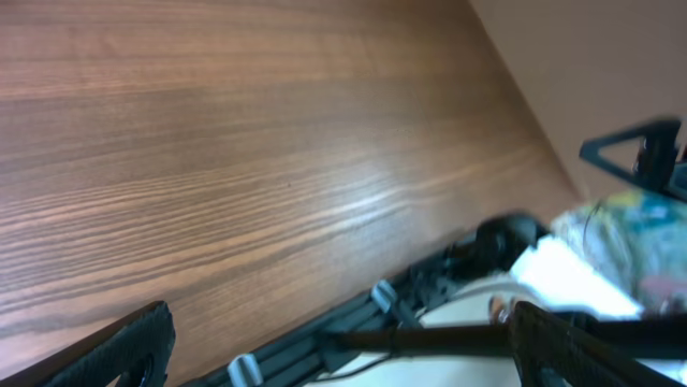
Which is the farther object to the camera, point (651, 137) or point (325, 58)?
point (325, 58)

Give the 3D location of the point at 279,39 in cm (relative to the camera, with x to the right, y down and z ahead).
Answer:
(-11.0, -26.0, 58.0)

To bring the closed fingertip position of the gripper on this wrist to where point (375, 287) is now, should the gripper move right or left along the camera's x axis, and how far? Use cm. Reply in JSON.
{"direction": "right", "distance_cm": 4.2}

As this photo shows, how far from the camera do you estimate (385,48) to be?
70.2 cm

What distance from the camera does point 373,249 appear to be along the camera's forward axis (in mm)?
521

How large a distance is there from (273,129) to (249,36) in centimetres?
16.9

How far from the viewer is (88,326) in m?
0.337

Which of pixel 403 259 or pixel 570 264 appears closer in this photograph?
pixel 570 264

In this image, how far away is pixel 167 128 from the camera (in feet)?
1.447

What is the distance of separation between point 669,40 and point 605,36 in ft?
0.351

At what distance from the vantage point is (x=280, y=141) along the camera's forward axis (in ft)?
1.680

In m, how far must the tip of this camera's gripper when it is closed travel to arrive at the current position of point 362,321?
0.384

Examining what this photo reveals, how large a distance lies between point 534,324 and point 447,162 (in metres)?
0.609

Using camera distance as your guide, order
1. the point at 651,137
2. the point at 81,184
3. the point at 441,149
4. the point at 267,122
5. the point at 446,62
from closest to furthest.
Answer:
the point at 651,137 → the point at 81,184 → the point at 267,122 → the point at 441,149 → the point at 446,62

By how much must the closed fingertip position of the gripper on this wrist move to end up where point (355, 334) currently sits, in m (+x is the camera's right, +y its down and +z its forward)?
(0.012, 0.120, 0.289)

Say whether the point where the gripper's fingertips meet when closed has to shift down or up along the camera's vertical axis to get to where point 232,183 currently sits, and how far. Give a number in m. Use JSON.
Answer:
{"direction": "up", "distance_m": 0.049}

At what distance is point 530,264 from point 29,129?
590 mm

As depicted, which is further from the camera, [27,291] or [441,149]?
[441,149]

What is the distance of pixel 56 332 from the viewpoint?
32.5 centimetres

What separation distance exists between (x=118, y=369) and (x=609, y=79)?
984 millimetres

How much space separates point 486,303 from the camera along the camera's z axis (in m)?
0.556

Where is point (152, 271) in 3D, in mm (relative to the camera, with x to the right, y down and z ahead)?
(-211, 84, 379)

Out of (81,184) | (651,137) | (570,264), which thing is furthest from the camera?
(570,264)

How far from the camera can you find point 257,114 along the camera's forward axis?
50.9cm

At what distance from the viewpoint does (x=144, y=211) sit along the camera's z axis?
396mm

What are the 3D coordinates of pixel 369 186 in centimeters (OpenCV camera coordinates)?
(3.9, -1.4, 55.9)

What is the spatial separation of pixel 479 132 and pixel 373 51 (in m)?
0.286
